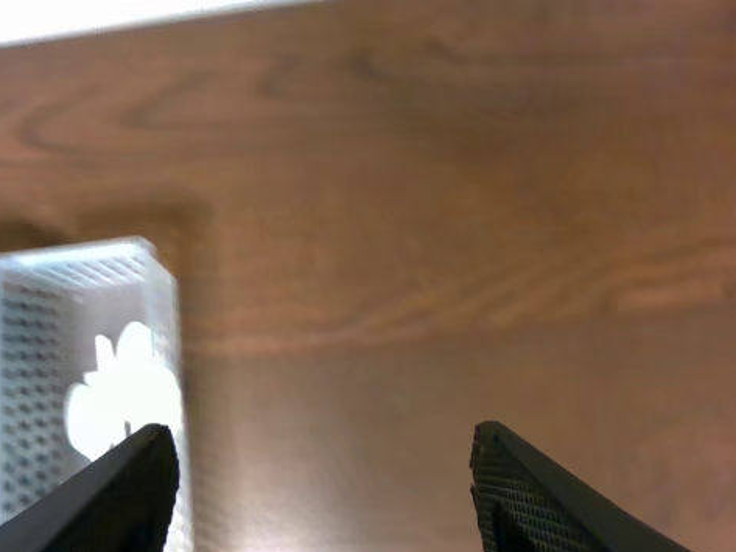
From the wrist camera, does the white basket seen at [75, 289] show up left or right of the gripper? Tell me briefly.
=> I'd say left.
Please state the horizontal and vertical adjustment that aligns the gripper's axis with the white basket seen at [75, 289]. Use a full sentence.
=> It's 21.9 centimetres to the left and 12.9 centimetres down in the gripper's frame.
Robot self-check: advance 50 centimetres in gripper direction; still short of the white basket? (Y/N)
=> N
